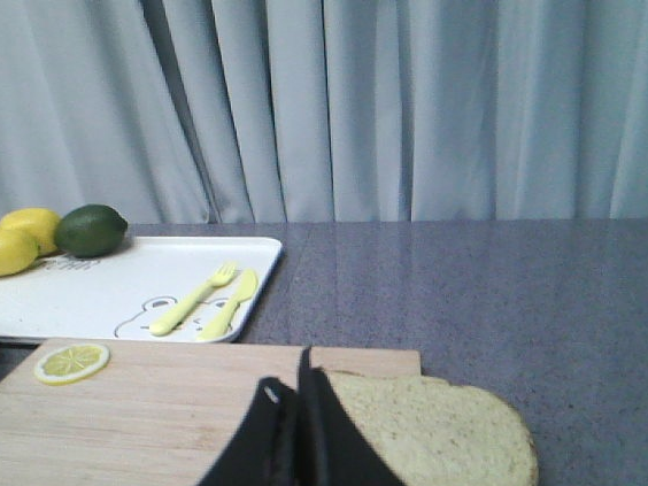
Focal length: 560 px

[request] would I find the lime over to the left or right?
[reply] left
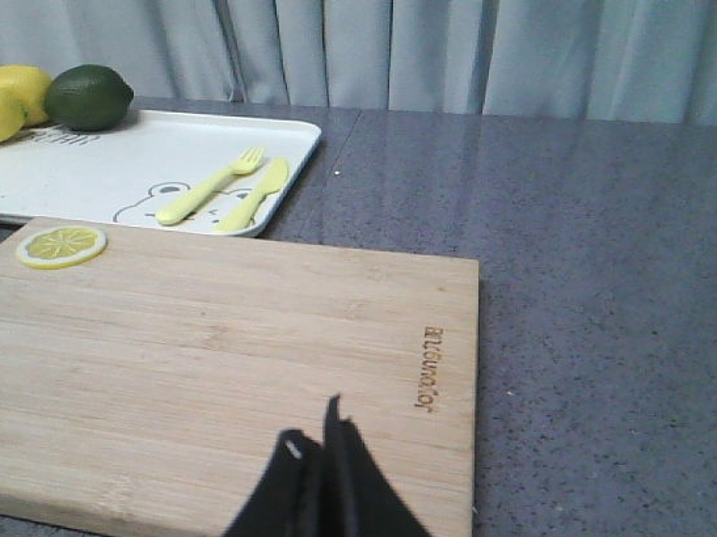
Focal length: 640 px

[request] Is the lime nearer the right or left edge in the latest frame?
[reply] left
